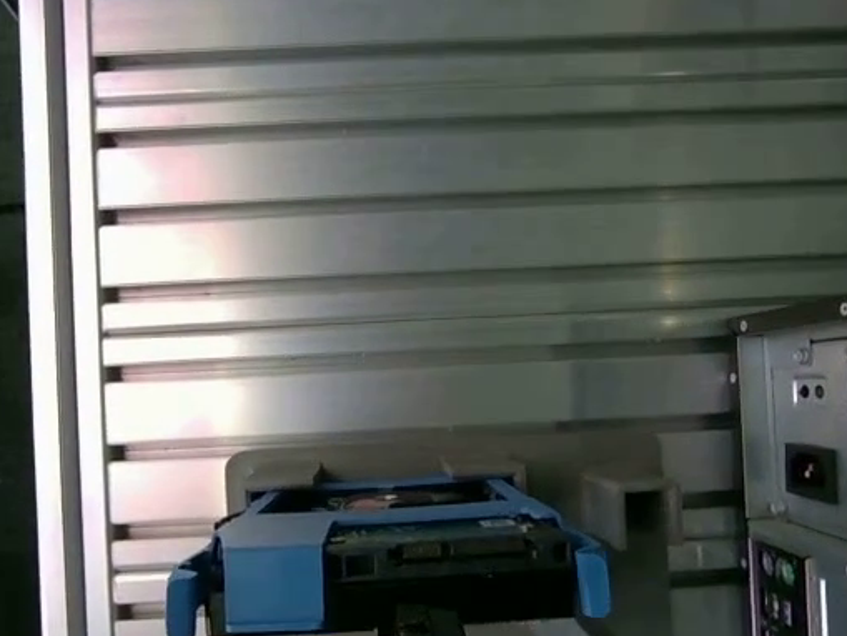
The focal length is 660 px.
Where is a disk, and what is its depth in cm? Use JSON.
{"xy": [391, 565], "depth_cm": 17.7}
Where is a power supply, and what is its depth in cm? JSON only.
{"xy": [839, 467], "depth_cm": 27.9}
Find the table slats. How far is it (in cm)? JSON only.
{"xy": [408, 215], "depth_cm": 33.5}
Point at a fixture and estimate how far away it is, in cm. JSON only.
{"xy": [608, 496], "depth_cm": 29.8}
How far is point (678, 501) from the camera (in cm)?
28.9
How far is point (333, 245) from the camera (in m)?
0.334
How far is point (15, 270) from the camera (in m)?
1.150
